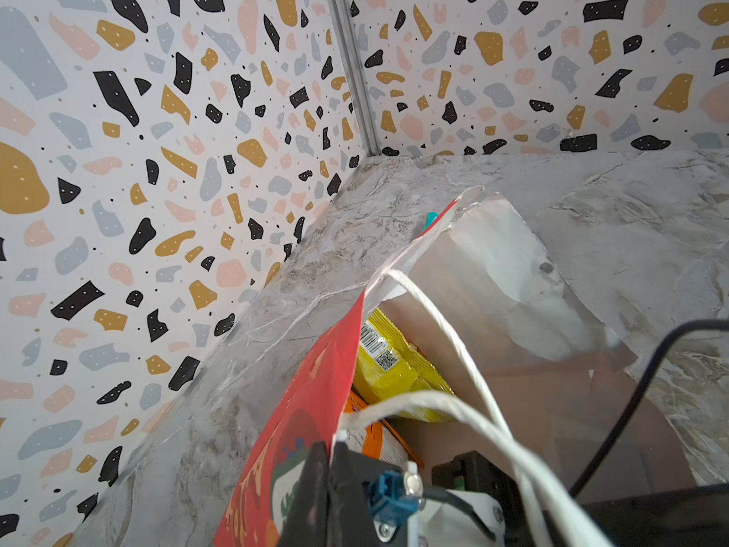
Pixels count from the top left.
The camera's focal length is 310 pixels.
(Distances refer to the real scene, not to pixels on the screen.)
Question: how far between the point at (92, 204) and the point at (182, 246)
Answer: Approx. 12.2 cm

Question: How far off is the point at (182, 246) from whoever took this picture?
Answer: Approx. 45.0 cm

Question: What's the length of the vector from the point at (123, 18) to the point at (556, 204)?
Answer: Approx. 64.0 cm

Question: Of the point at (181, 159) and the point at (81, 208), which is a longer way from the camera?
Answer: The point at (181, 159)

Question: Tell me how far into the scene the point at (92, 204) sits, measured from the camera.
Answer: Approx. 34.5 cm

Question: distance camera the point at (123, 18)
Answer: Approx. 34.4 cm

